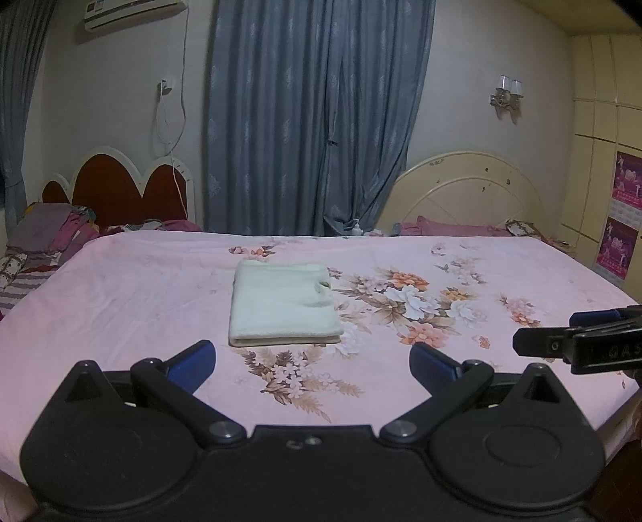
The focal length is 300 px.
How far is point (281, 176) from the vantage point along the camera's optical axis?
1850 mm

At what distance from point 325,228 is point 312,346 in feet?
5.214

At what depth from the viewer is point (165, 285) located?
0.594 metres

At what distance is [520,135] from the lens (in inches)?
74.20

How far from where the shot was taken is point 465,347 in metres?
0.467

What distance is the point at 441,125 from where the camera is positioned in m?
1.822

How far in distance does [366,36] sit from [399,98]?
1.627ft

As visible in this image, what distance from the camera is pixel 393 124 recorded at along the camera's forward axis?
5.848 feet

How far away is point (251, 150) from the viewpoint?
174.7cm

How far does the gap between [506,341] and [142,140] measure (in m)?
2.199

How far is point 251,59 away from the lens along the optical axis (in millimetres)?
1493

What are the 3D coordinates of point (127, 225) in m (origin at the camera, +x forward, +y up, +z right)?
(1.713, 0.318, -1.260)

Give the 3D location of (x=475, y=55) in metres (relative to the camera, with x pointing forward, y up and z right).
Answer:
(1.592, 1.676, 1.243)

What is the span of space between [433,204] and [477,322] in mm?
1707

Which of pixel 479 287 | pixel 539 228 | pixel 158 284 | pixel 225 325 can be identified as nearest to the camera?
pixel 225 325

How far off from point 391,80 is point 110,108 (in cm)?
196.7

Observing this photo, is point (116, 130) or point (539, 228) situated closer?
point (116, 130)

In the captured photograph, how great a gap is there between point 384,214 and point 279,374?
71.02 inches

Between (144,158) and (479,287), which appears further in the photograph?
(144,158)

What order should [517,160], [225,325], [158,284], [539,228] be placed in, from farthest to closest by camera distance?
[539,228] > [517,160] > [158,284] > [225,325]

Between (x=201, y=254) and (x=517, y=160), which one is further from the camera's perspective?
(x=517, y=160)

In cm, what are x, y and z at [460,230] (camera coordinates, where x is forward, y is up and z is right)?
(201.9, 31.5, 108.6)

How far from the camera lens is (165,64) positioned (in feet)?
4.786
